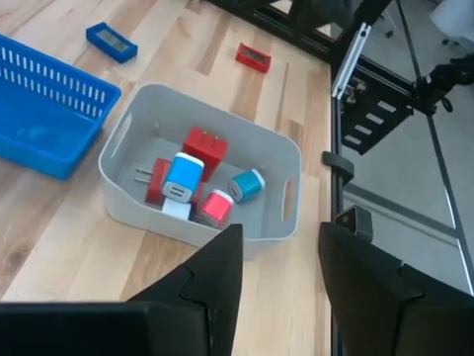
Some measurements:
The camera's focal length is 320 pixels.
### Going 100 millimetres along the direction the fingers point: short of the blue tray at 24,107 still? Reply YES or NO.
YES

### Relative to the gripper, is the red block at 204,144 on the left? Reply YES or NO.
YES

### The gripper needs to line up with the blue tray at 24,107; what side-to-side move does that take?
From here, 27.1 centimetres left.

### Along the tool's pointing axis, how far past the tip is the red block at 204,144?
I'd say 25.6 centimetres.

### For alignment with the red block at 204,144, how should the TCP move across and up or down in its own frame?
Move the gripper 6.9 centimetres left and 2.9 centimetres down.

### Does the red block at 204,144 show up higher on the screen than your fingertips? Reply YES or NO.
YES.

